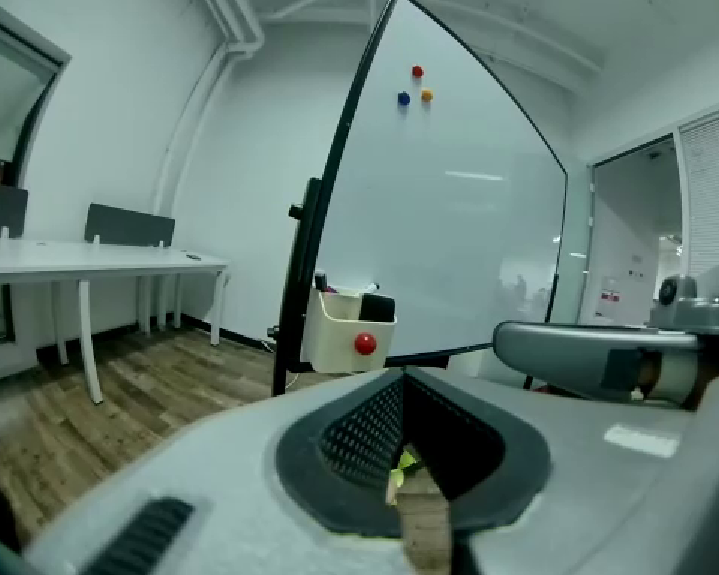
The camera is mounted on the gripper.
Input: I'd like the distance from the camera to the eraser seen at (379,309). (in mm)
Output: Around 346 millimetres.
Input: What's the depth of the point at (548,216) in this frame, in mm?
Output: Around 745 millimetres.
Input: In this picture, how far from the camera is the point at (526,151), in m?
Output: Around 0.589 metres.
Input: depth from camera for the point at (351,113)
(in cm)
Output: Around 33.2 centimetres.
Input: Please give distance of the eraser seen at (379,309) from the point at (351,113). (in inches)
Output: Around 13.5 inches.
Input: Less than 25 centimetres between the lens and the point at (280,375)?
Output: No.
